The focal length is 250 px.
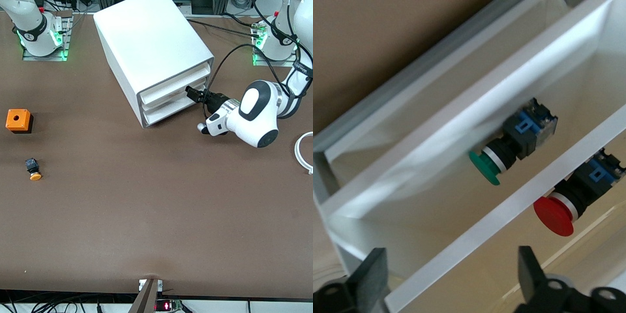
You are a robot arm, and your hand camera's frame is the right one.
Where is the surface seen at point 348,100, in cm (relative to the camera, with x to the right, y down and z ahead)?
(-10.5, -4.8, 21.7)

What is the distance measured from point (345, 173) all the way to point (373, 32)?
11.6 cm

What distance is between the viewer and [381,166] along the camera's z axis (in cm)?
16.6

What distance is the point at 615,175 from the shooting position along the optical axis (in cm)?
18.2

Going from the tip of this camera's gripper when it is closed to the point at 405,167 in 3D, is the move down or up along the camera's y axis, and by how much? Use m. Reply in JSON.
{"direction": "up", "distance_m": 0.056}

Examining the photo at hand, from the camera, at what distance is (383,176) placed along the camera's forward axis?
0.168 metres

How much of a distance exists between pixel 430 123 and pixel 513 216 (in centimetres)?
8.0

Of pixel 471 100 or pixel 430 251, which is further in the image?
pixel 430 251

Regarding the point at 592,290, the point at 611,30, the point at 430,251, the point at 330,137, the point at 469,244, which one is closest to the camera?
the point at 592,290

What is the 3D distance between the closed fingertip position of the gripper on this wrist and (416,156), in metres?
0.069

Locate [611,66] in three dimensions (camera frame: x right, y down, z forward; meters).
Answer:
(0.118, -0.075, 0.209)

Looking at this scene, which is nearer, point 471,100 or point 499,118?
point 471,100

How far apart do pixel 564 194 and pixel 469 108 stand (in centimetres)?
9.6

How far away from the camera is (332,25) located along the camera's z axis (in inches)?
6.53

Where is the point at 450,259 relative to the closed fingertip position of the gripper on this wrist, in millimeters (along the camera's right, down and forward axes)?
(-1, 0, -6)

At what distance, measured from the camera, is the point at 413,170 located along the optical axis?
0.600ft

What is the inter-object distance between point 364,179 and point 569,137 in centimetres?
25.8

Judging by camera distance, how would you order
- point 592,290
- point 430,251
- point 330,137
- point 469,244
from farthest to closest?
point 430,251 → point 330,137 → point 469,244 → point 592,290

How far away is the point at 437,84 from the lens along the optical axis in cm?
20.7

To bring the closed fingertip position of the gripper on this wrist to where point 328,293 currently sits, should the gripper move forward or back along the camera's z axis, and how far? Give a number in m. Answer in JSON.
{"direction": "back", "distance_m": 0.060}

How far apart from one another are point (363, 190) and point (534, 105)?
0.145 metres

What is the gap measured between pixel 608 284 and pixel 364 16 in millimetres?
224

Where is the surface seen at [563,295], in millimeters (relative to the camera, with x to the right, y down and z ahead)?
(38, 56, 100)

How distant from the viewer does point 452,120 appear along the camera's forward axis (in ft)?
0.536

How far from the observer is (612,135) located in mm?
160

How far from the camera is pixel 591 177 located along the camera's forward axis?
185mm

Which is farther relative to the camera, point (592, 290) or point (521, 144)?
point (521, 144)
